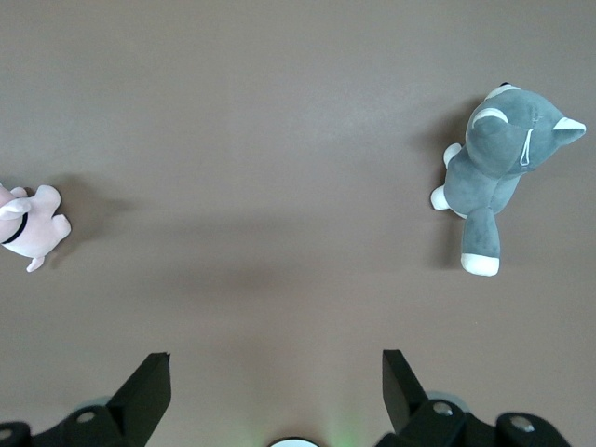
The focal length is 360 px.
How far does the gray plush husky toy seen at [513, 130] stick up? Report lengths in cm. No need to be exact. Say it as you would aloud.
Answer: fifteen centimetres
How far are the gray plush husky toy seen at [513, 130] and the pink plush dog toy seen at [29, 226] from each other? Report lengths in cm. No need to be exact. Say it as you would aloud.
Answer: seventy-one centimetres
